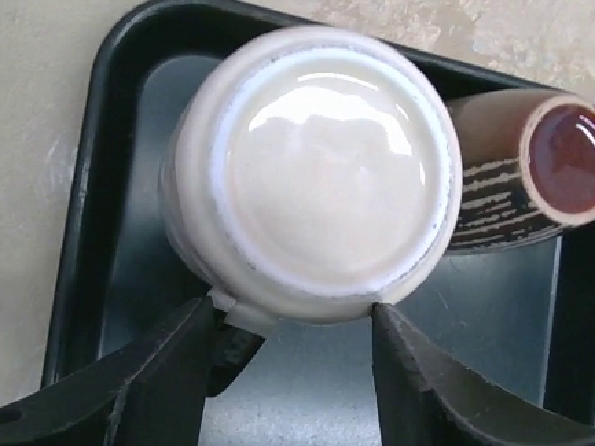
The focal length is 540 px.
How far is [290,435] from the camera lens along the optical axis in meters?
0.228

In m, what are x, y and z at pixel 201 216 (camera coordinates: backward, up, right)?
(-0.132, 0.002, -0.023)

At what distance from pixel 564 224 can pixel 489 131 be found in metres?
0.038

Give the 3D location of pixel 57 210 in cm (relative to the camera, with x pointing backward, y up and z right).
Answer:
(-20.5, 0.5, -9.1)

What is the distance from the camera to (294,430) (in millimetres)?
229

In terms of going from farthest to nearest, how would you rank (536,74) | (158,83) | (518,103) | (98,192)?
1. (536,74)
2. (158,83)
3. (98,192)
4. (518,103)

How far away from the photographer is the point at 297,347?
22.9 centimetres

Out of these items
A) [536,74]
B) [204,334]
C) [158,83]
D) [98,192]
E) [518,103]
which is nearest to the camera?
[204,334]

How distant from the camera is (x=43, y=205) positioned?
0.670ft

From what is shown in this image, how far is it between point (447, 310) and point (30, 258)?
0.584 ft

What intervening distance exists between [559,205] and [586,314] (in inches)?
4.60

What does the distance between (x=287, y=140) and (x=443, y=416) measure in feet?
0.273

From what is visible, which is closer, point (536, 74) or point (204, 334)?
point (204, 334)

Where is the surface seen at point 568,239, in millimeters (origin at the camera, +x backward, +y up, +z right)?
(-263, -8, 136)

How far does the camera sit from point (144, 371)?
0.094 meters

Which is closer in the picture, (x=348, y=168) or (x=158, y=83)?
(x=348, y=168)

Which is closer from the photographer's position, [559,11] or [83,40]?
[83,40]

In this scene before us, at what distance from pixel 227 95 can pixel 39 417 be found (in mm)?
86

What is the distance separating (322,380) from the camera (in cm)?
23.2

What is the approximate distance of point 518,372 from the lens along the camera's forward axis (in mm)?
258

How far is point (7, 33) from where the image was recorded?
0.661ft

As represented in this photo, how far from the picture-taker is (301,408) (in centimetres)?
23.0

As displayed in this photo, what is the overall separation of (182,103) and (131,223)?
5.2 cm
